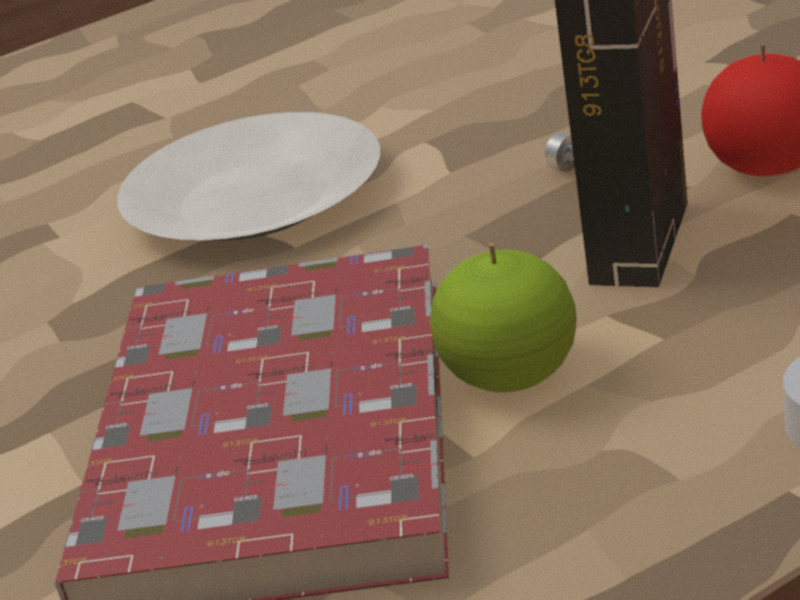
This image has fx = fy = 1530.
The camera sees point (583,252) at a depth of 84.8 centimetres.
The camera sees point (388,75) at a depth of 110.3 centimetres.
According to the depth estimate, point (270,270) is 83.6 centimetres from the camera.
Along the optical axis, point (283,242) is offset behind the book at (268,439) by 21.3 centimetres.
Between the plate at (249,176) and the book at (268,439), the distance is 32.4 centimetres.
